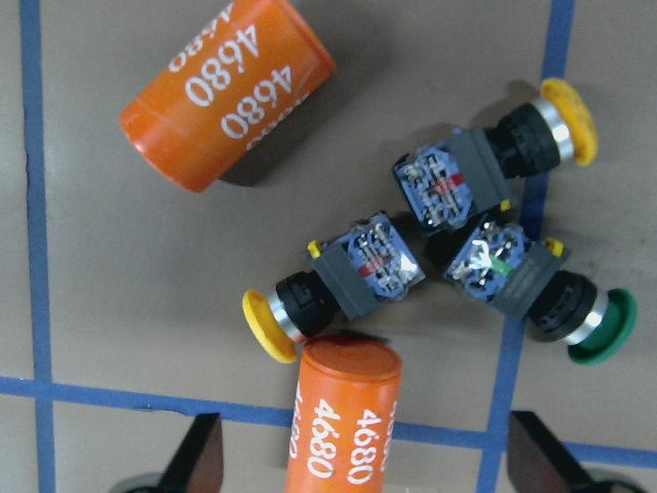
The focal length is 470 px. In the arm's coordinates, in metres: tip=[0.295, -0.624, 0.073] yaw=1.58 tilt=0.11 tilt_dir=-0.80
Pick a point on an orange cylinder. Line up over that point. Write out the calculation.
Orange cylinder: pixel (344, 421)
Spot straight below the gripper: (368, 368)
Gap right in the image ≈ -0.009 m
Gap up in the image ≈ -0.021 m
Image right, in the arm's axes = (cos(yaw), sin(yaw)) = (cos(1.58), sin(1.58)) = (-0.009, 1.000)
Image up, in the arm's axes = (-sin(yaw), cos(yaw)) = (-1.000, -0.009)
Move = gap right * image right + gap up * image up = -0.009 * (-0.009, 1.000) + (-0.021) * (-1.000, -0.009) = (0.021, -0.009) m
New position = tip + move = (0.295, -0.624) + (0.021, -0.009) = (0.316, -0.633) m
Distance to move = sqrt(0.021^2 + (-0.009)^2) = 0.023 m
Lined up to begin with (within 0.02 m)? 0.023 >= 0.02, so no
